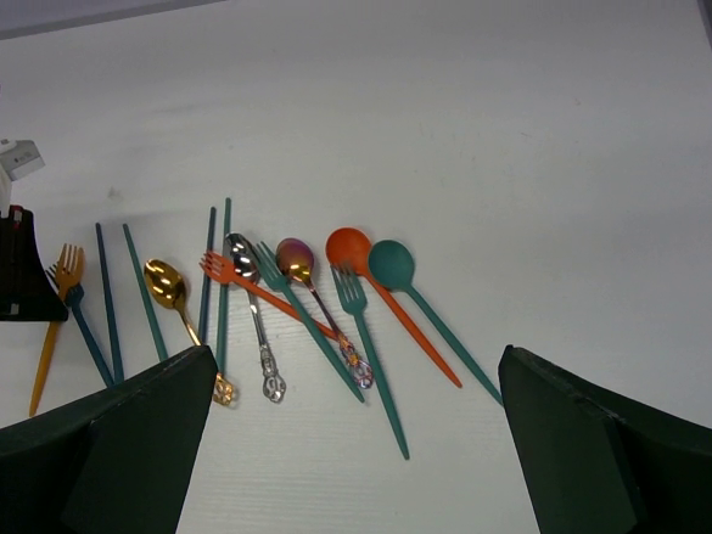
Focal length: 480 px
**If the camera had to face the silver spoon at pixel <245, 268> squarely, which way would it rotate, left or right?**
Left

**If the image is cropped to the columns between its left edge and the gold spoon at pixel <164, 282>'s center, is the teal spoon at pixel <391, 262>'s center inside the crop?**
No

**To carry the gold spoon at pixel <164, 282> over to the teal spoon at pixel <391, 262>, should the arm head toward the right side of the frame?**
Yes

